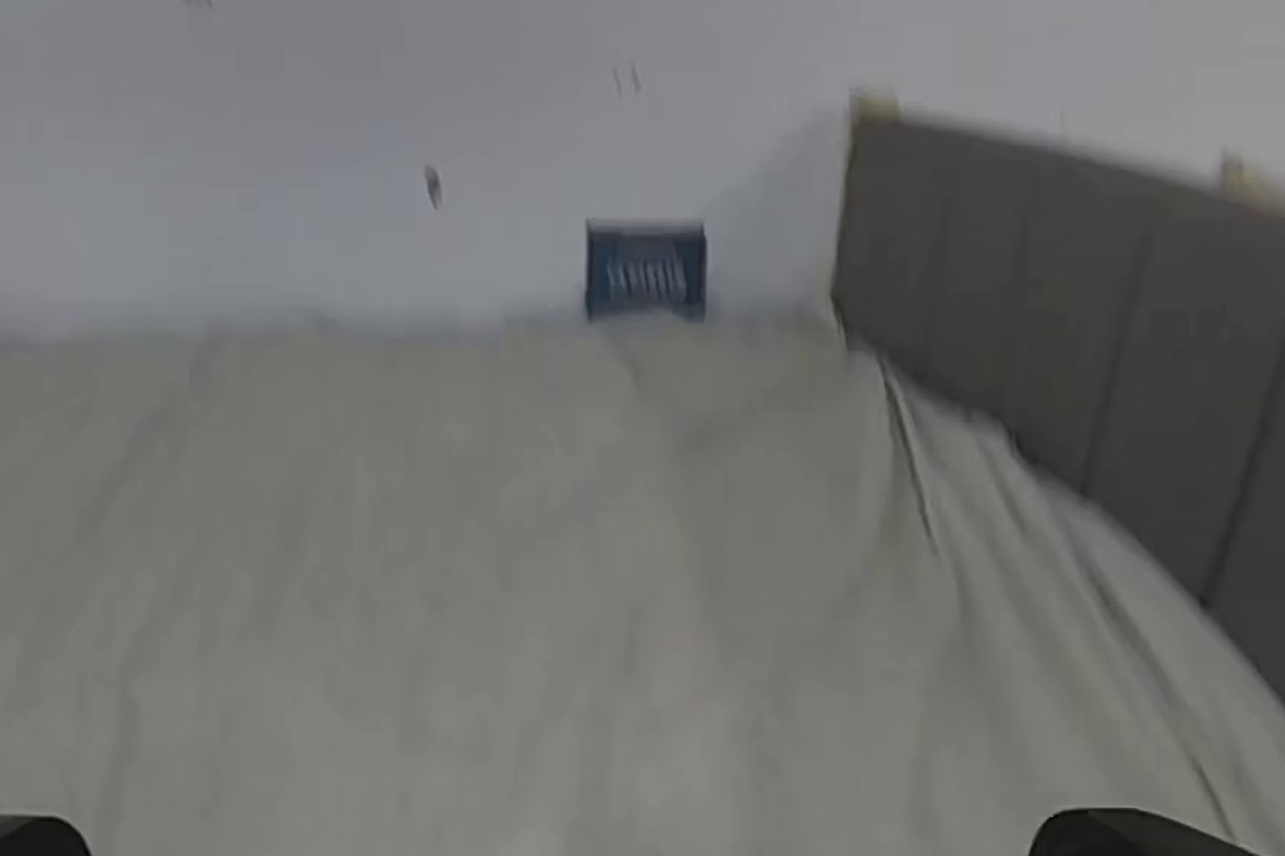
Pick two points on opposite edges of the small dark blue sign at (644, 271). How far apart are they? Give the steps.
Physical size ≈ 17.6 cm
Endpoints: (587, 271), (705, 273)
Size in the image = sqrt((705 - 587)^2 + (273 - 271)^2) = 118 px
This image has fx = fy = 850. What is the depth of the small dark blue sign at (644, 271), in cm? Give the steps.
Depth = focal length * physical size / size in the image = 850 * 17.6 / 118 = 126.8 cm
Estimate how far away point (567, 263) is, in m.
1.22
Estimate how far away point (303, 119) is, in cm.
110.3
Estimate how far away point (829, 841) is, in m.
0.38
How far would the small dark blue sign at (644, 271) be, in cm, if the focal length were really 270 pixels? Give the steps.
Depth = focal length * physical size / size in the image = 270 * 17.6 / 118 = 40.3 cm
